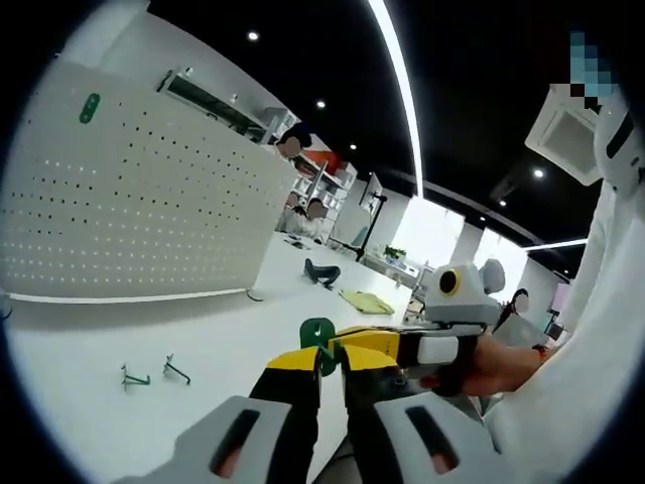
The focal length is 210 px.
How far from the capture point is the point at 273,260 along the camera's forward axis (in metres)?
0.976

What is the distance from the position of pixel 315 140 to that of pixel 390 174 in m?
2.350

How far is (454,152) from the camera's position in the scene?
3072 mm

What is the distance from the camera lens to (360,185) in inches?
236.42

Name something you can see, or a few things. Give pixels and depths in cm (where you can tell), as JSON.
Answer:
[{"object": "green plate", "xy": [318, 334], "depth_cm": 12.8}, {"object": "table", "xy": [202, 354], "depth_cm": 28.1}, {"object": "white pegboard", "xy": [121, 202]}]

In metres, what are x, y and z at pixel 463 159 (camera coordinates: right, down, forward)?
(2.488, -1.603, 3.105)

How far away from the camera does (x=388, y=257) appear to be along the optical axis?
3885mm

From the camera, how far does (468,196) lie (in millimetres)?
4361

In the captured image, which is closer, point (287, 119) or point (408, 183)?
point (287, 119)

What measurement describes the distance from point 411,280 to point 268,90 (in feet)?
13.039

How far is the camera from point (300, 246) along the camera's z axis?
5.170 feet

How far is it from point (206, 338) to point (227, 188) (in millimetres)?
299

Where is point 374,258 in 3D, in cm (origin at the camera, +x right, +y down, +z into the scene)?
(74.9, 18.6, 337.3)

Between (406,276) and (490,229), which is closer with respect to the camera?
(406,276)

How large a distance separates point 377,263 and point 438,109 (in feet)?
8.530

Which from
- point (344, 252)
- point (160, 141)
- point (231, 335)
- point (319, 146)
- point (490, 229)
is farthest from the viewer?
point (490, 229)

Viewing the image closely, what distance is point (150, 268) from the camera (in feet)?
0.985

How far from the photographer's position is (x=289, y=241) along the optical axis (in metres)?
1.619
